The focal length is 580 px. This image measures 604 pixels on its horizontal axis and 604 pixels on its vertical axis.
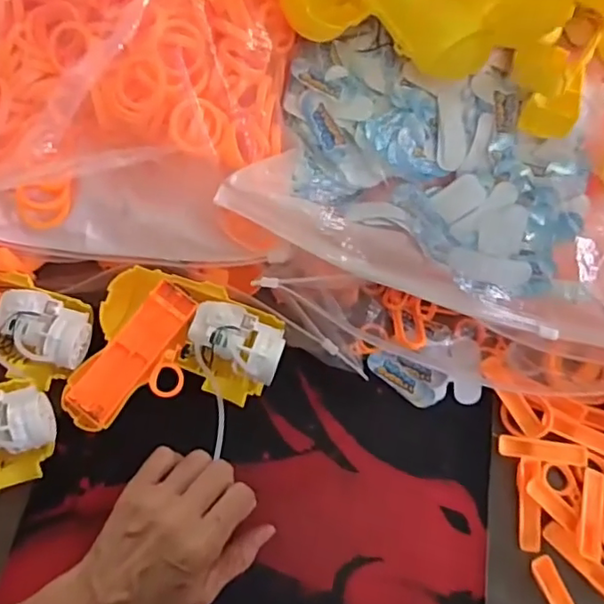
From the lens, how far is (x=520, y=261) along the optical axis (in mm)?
418

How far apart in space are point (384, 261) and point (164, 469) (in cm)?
20.4

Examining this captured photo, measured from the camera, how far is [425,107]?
40.3cm

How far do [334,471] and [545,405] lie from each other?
0.163m

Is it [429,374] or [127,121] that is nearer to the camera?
[127,121]

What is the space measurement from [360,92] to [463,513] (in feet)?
0.997

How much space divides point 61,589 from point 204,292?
212 mm

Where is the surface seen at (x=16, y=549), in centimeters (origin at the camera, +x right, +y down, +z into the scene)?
(-19.4, 16.6, 37.9)

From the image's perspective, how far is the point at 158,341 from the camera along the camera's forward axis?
0.414 m

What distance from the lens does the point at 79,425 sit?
0.400 m

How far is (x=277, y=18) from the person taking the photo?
400 mm

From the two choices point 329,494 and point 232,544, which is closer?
point 232,544

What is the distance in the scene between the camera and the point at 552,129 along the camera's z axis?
40.4 centimetres

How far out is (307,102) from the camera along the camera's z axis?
15.89 inches

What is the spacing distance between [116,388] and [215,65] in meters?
0.232

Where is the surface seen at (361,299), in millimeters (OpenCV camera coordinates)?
(44, -3, 453)

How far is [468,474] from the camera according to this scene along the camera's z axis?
1.429ft

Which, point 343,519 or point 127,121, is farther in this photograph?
point 343,519

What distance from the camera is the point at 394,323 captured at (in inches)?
18.15

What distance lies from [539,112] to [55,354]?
1.210 ft

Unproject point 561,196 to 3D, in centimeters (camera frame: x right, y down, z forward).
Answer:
(17.4, -7.3, 40.8)
